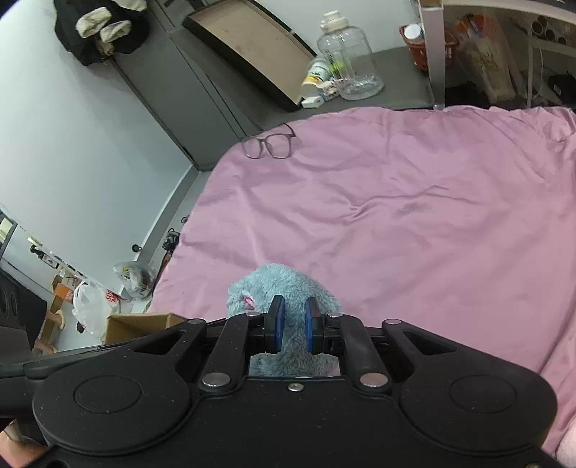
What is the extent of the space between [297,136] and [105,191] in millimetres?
1158

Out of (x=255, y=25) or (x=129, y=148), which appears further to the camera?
(x=129, y=148)

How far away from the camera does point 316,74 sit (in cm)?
66.3

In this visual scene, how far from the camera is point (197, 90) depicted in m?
1.096

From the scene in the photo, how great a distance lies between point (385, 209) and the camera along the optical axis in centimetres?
33.8

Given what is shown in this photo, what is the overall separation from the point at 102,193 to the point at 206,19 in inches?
39.95

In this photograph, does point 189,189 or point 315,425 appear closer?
point 315,425

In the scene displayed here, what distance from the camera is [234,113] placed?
1177 millimetres

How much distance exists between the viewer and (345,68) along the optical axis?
1.785ft

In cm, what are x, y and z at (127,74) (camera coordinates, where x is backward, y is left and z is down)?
(-104.9, 91.9, -89.0)

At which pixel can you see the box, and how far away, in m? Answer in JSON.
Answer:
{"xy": [140, 326], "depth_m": 0.337}

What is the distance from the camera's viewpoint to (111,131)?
3.567 ft

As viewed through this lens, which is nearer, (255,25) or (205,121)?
(255,25)

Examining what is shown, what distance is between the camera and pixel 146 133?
1.282 metres

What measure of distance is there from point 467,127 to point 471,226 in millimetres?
186

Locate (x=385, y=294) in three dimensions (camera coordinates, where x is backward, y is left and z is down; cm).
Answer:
(-27.8, -9.8, 6.2)

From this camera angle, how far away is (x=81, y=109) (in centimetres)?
90.1

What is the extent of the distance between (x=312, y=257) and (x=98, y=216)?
1270 mm
